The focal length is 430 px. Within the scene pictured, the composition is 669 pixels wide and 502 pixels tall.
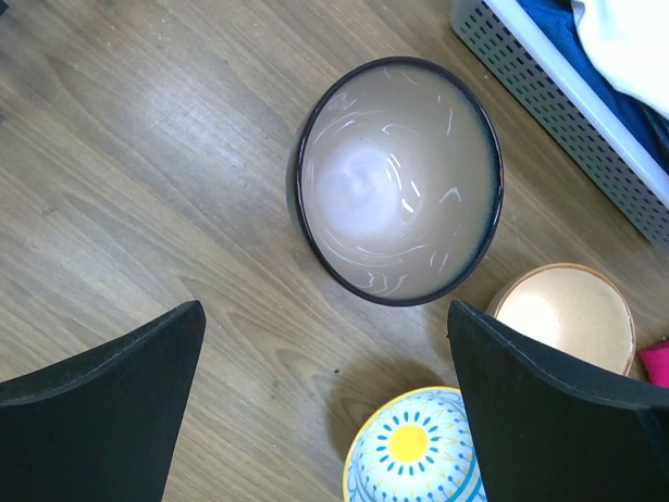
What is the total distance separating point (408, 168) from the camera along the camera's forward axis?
0.810ft

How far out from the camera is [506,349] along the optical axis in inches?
3.77

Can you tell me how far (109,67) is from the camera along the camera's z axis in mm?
306

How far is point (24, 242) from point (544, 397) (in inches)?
13.51

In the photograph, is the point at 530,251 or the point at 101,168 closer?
the point at 101,168

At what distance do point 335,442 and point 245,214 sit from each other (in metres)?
0.193

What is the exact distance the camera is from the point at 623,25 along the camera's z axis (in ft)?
0.741

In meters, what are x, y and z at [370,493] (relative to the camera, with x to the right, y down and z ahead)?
(0.027, 0.181, 0.314)

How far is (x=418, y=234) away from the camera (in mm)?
241

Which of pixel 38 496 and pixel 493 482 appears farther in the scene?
pixel 493 482

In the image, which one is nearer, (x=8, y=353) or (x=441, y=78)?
(x=441, y=78)

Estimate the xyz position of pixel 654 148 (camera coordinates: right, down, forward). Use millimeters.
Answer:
(193, -62, 252)

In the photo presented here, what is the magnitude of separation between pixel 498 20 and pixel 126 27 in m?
0.256

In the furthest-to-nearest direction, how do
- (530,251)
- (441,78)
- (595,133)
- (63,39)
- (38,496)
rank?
(530,251), (63,39), (595,133), (441,78), (38,496)

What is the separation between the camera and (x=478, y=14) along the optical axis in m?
0.281

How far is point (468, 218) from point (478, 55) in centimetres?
17.9

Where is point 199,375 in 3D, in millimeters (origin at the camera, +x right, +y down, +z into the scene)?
(-101, 94, 321)

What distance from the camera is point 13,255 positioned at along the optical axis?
0.987ft

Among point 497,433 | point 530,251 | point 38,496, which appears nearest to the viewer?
point 38,496

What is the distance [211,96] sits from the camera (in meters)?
0.316

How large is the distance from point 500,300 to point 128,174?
0.908 feet

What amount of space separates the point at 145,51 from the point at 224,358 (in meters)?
0.232

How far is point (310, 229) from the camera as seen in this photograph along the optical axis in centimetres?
19.3
